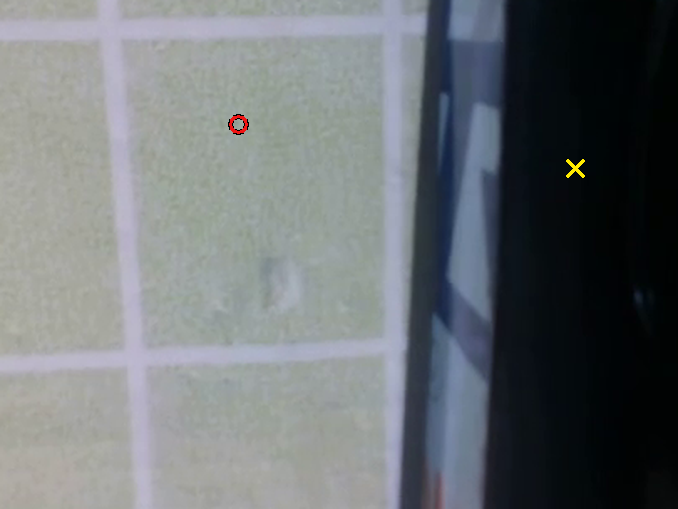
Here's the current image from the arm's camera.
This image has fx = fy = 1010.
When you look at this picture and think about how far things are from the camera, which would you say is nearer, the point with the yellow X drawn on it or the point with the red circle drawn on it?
point with the yellow X drawn on it
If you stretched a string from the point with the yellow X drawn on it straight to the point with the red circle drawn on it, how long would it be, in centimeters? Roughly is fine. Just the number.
5
